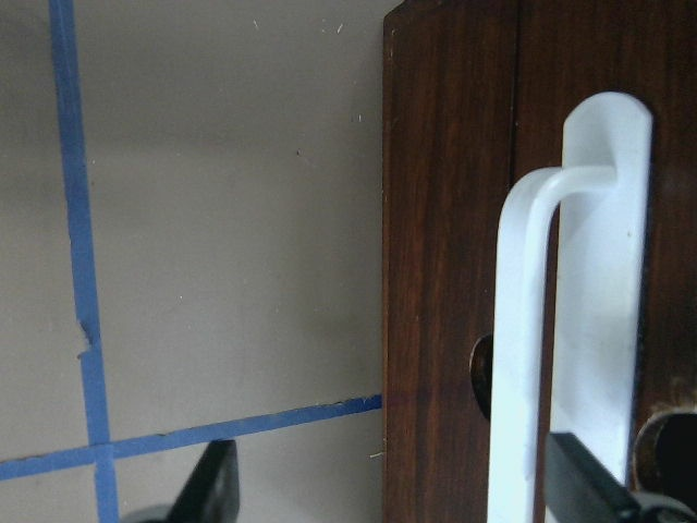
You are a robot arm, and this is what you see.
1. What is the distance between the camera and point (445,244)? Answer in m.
Close to 0.237 m.
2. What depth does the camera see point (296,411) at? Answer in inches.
11.8 in from the camera.
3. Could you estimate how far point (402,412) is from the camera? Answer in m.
I'd say 0.290 m.
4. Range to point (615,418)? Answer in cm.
About 14.6 cm.
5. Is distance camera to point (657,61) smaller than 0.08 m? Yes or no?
no
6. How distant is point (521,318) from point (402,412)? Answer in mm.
The distance is about 169 mm.
